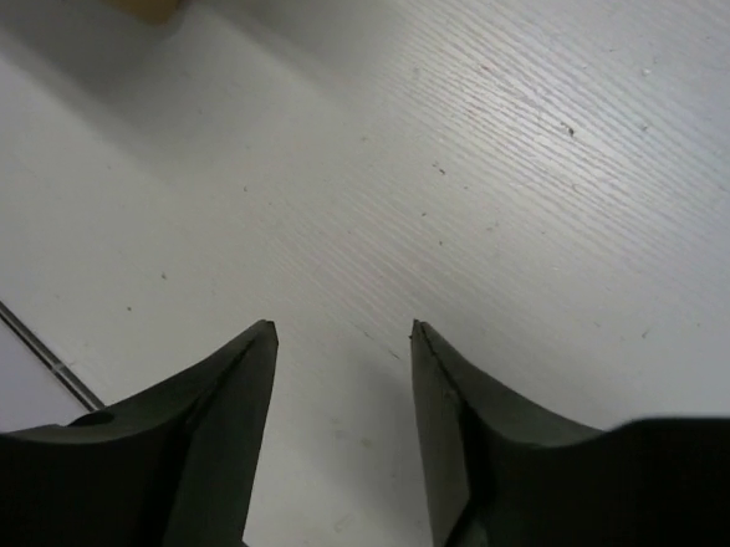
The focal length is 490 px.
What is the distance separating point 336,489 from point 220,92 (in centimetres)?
23.5

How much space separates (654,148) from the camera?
0.214 metres

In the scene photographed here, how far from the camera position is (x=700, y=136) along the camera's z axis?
208mm

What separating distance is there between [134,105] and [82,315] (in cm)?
14.2

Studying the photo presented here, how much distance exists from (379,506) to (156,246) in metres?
0.202

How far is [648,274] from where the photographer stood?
0.715 feet

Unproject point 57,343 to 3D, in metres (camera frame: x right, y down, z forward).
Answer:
(-0.211, 0.048, 0.330)

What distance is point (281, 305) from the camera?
0.903 feet

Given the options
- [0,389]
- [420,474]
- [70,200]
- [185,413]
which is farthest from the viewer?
[0,389]

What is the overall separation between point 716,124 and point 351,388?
0.210m

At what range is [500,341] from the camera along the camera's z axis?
0.787 feet

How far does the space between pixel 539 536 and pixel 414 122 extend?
21.9cm

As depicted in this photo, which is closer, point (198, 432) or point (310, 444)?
point (198, 432)

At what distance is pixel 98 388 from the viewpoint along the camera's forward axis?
322mm

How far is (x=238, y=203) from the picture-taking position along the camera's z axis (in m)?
0.279

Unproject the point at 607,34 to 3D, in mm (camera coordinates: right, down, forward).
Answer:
(108, -107, 216)

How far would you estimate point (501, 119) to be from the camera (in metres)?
0.232

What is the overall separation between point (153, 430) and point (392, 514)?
0.229 m

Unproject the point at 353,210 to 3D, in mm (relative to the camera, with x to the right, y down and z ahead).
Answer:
(-6, -33, 258)

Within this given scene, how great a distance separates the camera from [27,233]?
33.1 cm

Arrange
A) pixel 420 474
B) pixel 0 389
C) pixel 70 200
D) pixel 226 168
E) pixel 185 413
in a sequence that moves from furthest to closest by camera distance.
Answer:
pixel 0 389
pixel 70 200
pixel 226 168
pixel 420 474
pixel 185 413

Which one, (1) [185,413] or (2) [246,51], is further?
(2) [246,51]

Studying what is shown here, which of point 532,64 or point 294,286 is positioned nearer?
point 532,64
